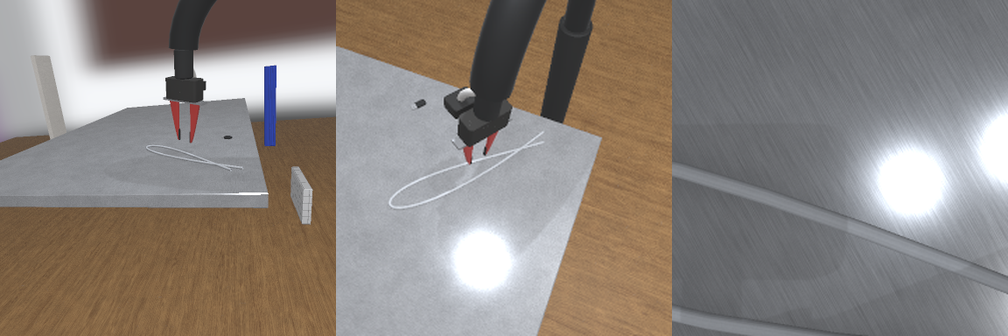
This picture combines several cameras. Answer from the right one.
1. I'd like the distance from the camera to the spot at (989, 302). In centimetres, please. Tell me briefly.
Seen from the camera, the spot at (989, 302) lies at a depth of 16 centimeters.
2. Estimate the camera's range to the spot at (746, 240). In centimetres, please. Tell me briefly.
The spot at (746, 240) is at a depth of 17 centimeters.
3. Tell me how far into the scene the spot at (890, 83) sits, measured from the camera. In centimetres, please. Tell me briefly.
The spot at (890, 83) appears at a camera distance of 17 centimeters.
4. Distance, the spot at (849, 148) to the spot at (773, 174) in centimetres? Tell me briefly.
Between the spot at (849, 148) and the spot at (773, 174), the distance is 3 centimeters.
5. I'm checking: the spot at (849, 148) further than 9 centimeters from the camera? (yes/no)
Yes.
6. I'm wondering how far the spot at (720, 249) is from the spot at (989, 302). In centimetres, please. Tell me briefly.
The estimated distance from the spot at (720, 249) to the spot at (989, 302) is 10 centimeters.
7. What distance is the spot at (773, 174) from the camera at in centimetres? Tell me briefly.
The estimated depth of the spot at (773, 174) from the camera is 17 centimeters.
